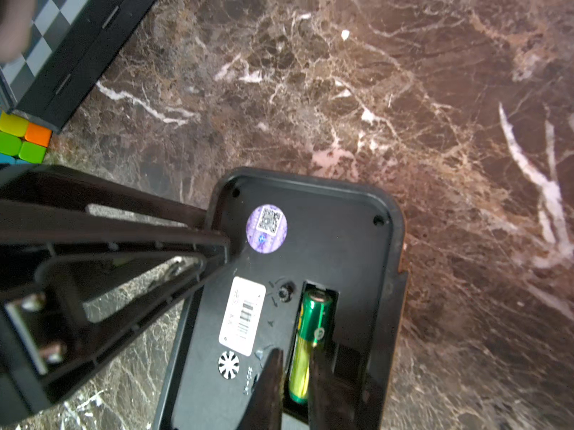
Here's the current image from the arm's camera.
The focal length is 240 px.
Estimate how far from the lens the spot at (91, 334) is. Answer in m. 0.094 metres
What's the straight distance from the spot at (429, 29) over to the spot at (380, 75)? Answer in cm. 3.7 centimetres
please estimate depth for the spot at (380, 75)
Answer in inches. 6.1 inches
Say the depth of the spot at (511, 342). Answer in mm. 111 millimetres
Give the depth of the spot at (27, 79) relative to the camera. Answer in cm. 22.8 centimetres
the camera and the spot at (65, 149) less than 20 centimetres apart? nope
